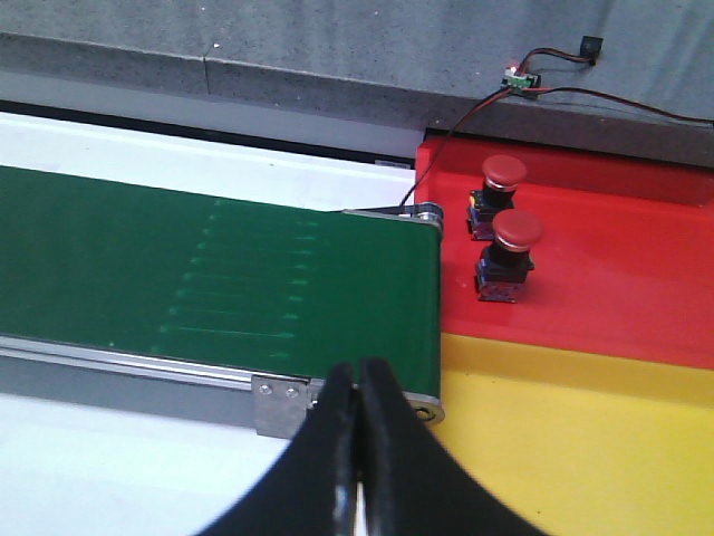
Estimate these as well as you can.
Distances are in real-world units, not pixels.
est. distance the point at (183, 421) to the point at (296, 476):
13 inches
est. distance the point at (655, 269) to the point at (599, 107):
6 inches
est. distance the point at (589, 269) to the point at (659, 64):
10 inches
